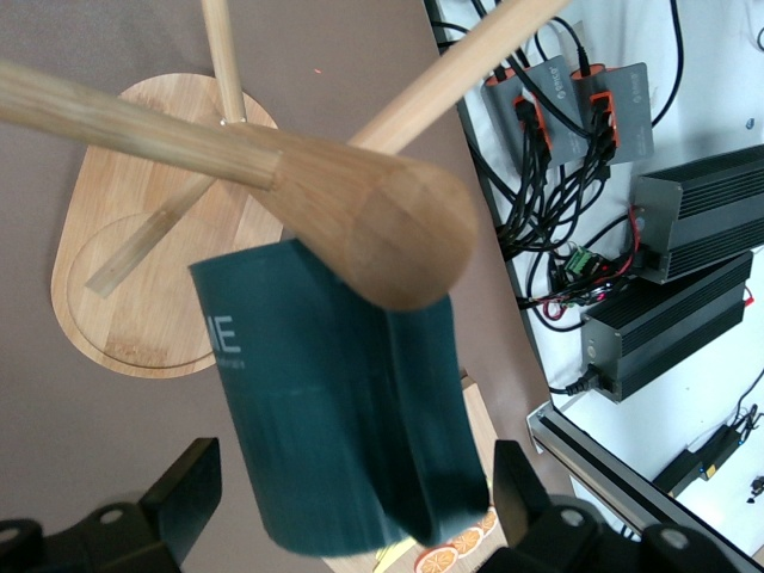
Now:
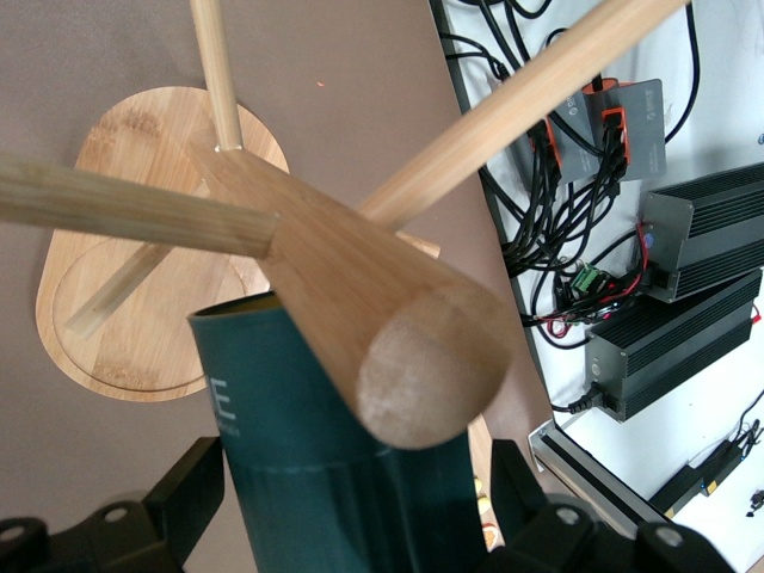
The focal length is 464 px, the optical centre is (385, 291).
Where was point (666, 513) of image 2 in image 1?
[669, 494]
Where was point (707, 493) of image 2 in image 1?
[706, 477]
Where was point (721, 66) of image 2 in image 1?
[707, 52]
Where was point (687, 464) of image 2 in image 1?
[686, 449]
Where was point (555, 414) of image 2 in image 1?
[553, 396]
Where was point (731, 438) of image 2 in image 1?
[729, 423]
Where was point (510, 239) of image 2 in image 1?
[503, 221]
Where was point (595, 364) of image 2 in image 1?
[590, 346]
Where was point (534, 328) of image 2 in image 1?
[530, 311]
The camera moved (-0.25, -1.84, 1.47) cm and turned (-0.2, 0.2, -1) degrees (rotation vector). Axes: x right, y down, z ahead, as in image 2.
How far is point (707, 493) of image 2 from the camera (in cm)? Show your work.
Same point in image 1: (706, 477)
Lens distortion: small
Corrected for the turn = (706, 477) rotated by (0.2, -0.2, 1) degrees = (700, 480)
Disparity in y = 480 − 493 = -13 px
Pixels from centre = 480 − 291 = 189 px
Depth = (focal length × move down − pixels from centre × move ahead) ÷ disparity = (464 × (-1.84) − 189 × 1.47) ÷ (-13) = (-853.76 − 277.83) ÷ (-13) = -1131.59 ÷ (-13) = 87.0 cm
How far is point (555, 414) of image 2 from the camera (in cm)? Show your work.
Same point in image 1: (553, 396)
Lens distortion: small
Corrected for the turn = (553, 396) rotated by (0.2, -0.2, 1) degrees = (549, 397)
Disparity in y = 397 − 414 = -17 px
Pixels from centre = 397 − 291 = 106 px
Depth = (focal length × move down − pixels from centre × move ahead) ÷ disparity = (464 × (-1.84) − 106 × 1.47) ÷ (-17) = (-853.76 − 155.82) ÷ (-17) = -1009.58 ÷ (-17) = 59.4 cm
